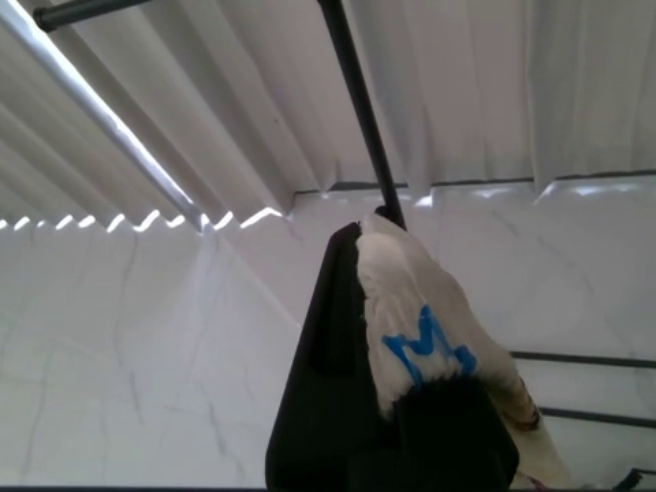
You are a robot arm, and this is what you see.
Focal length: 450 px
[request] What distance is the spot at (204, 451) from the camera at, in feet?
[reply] 4.4 feet
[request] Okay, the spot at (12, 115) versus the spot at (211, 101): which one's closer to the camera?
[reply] the spot at (211, 101)
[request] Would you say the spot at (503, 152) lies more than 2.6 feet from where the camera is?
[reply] yes
